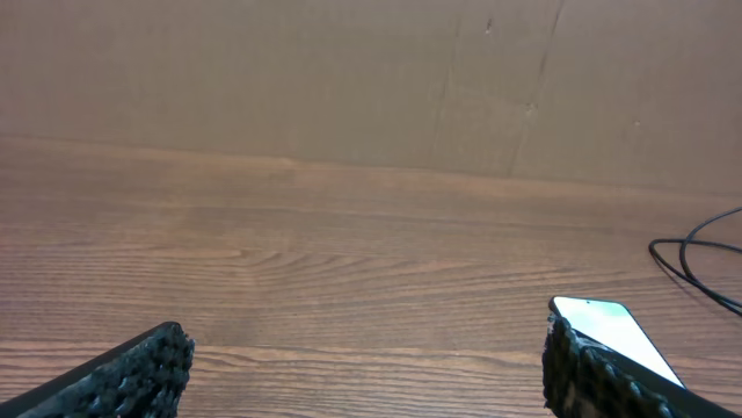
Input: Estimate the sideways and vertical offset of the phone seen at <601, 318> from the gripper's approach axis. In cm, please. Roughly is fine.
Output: Right: 22 centimetres, down: 18 centimetres
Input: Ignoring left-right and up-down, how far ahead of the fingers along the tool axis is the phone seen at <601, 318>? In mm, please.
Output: 203 millimetres
